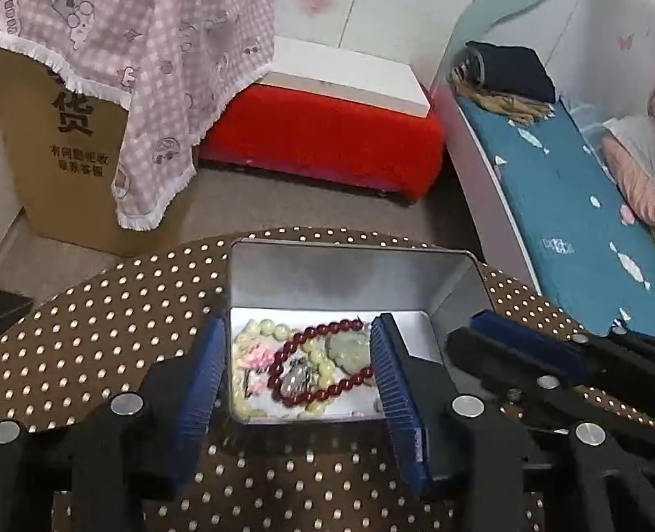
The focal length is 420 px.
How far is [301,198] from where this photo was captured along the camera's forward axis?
139.7 centimetres

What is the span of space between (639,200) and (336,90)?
3.442 feet

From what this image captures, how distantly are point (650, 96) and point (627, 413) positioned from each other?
1.486m

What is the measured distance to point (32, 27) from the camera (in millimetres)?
543

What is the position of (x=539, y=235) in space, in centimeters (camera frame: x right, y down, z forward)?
(49.0, -5.9, 89.6)

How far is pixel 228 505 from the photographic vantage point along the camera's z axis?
18.9 centimetres

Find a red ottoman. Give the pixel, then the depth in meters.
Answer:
(327,137), 1.258 meters

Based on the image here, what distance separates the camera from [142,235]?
101.6 cm

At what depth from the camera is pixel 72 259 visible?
3.329 feet

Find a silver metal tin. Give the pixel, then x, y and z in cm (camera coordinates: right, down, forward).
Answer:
(340,271), at (0.8, 0.3, 24.0)

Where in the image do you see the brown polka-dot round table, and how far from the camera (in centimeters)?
[93, 343], 22.0 centimeters

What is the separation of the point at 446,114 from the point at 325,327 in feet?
4.243

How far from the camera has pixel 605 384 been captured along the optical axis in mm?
148

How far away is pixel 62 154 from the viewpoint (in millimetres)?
815

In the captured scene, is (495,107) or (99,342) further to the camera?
(495,107)

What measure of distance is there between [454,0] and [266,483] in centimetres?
151.3

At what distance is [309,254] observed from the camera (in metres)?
0.225

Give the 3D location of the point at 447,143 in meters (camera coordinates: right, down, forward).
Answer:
(0.405, -0.397, 1.334)

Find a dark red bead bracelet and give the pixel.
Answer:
(320,331)

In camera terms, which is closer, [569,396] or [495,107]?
[569,396]

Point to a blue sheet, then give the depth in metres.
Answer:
[588, 226], 0.986 metres

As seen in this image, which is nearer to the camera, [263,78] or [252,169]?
[263,78]
